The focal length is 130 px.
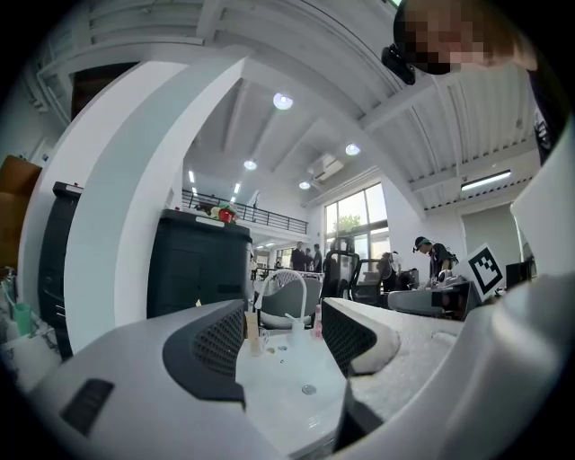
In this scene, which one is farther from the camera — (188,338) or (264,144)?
(264,144)

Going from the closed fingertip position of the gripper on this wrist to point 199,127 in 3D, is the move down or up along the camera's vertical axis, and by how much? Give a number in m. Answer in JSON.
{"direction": "up", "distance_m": 0.619}

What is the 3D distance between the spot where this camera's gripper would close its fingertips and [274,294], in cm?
79.7

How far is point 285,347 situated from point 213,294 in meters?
0.412

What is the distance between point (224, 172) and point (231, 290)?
6027 millimetres

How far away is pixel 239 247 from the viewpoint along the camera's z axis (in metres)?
0.695

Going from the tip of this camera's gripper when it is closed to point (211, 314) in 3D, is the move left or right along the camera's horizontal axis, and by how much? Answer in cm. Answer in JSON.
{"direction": "left", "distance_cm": 5.0}

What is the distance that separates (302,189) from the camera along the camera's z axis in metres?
7.057

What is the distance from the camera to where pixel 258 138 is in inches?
177.81

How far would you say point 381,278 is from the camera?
1487 mm

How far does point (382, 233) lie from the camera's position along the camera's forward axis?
444.6 cm

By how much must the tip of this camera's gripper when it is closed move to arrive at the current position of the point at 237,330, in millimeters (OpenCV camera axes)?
(-42, 17, -30)

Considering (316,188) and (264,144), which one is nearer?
(264,144)

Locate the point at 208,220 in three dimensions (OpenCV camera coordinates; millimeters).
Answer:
(-347, -46, 560)

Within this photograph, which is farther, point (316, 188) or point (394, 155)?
point (316, 188)

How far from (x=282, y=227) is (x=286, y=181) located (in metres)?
2.379

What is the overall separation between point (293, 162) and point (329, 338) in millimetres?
6250

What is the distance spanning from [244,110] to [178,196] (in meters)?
3.399

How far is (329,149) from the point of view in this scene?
15.387 ft

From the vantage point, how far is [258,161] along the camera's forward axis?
5.628 meters

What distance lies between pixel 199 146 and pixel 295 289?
6495mm

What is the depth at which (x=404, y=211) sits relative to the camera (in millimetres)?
3643

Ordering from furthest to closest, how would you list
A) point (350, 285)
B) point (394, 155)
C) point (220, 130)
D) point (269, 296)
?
1. point (220, 130)
2. point (394, 155)
3. point (350, 285)
4. point (269, 296)

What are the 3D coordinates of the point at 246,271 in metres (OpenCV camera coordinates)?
(-0.218, 0.228, 0.716)

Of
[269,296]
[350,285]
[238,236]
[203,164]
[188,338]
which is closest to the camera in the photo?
[188,338]

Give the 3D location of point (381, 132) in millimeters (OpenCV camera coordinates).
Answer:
(1331, -1375, 1412)

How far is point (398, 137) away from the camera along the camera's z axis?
1396 millimetres
